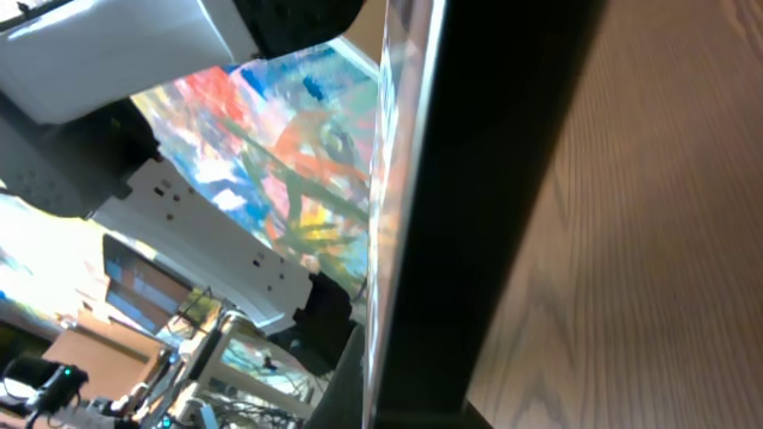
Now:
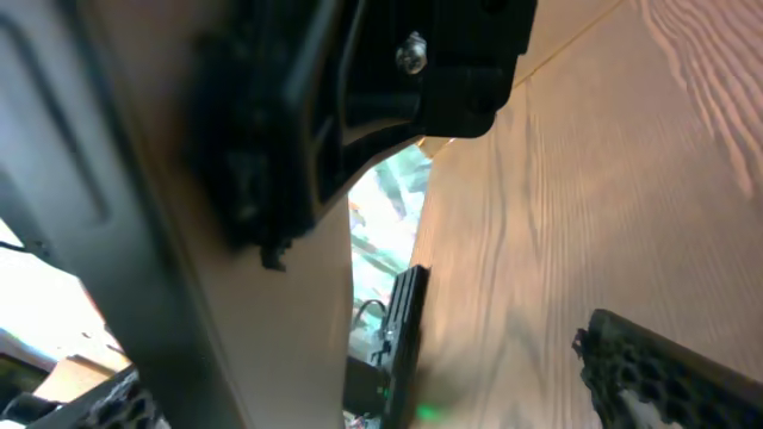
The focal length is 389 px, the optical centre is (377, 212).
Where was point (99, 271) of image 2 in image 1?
on the gripper
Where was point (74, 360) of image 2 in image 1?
[75, 330]
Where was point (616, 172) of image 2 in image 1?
[657, 131]
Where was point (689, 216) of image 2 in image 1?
[749, 172]
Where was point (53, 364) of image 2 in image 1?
[55, 333]
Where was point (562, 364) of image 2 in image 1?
[593, 330]
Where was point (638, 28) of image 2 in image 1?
out of view
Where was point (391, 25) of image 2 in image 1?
moved
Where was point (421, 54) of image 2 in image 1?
moved
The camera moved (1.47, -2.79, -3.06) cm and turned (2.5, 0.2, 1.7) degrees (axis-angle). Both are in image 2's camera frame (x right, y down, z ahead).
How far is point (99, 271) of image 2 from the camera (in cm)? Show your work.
In image 1: it moves with the camera, so can't triangulate
Depth: about 4.3 cm
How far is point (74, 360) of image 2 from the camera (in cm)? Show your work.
In image 1: (75, 330)
Lens distortion: small
With the camera's turn undone = (75, 330) rotated by (-2.5, -0.2, -1.7) degrees = (72, 358)
Shift in x = 72 - 74 = -2 px, too small to triangulate
Depth: about 333.4 cm
